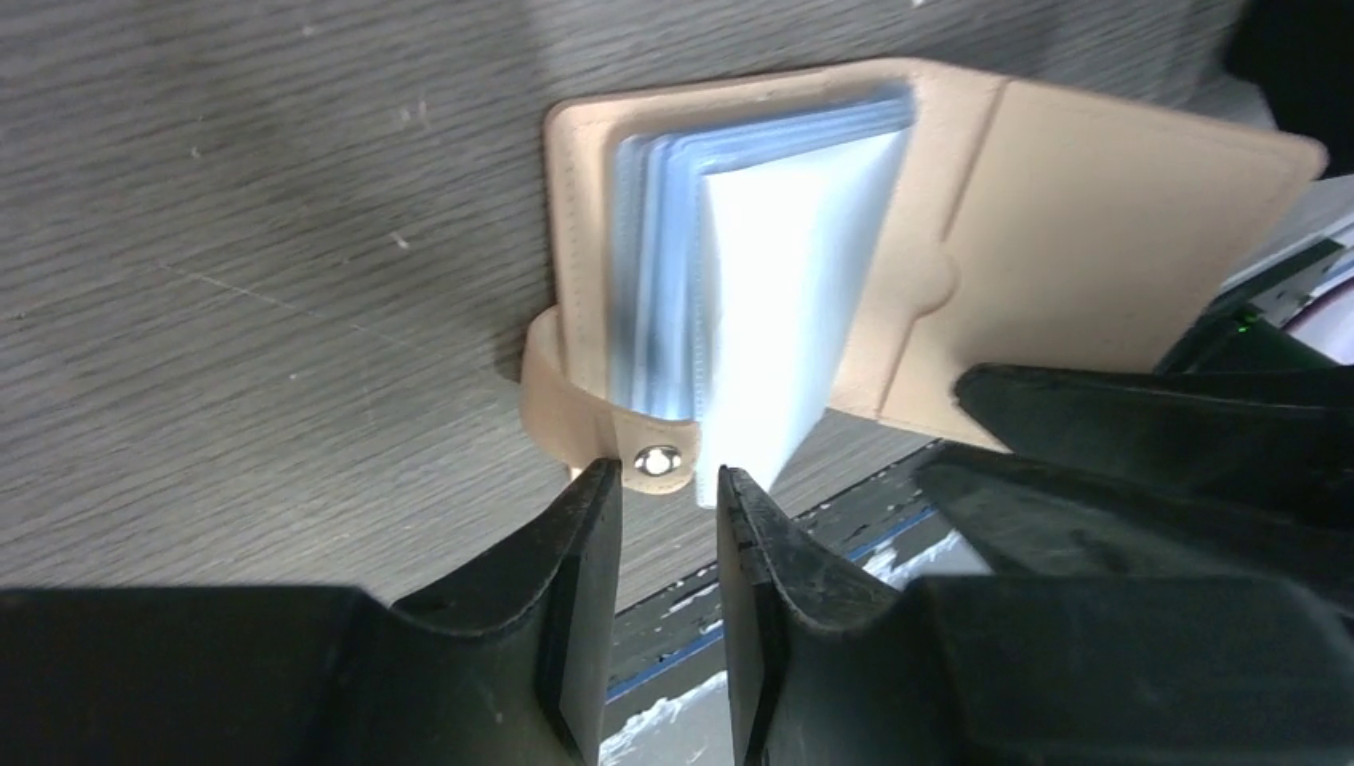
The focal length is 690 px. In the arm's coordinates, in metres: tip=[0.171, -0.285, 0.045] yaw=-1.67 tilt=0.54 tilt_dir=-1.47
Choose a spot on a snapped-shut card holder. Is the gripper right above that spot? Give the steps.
Snapped-shut card holder: at (843, 230)
Where the gripper would land: (662, 466)
Offset right in the picture ≈ 0.055 m
Offset up in the picture ≈ 0.034 m
Picture right, in the arm's axes = (cos(yaw), sin(yaw)) = (cos(-1.67), sin(-1.67)) = (-0.099, -0.995)
Picture up, in the arm's axes = (-sin(yaw), cos(yaw)) = (0.995, -0.099)
Move = offset right × picture right + offset up × picture up = 0.055 × (-0.099, -0.995) + 0.034 × (0.995, -0.099) = (0.028, -0.058) m
Target = tip + move = (0.171, -0.285) + (0.028, -0.058) = (0.199, -0.343) m
Length of the move = √(0.028² + (-0.058)²) = 0.064 m
Lined up (within 0.02 m)? 0.064 ≥ 0.02, so no
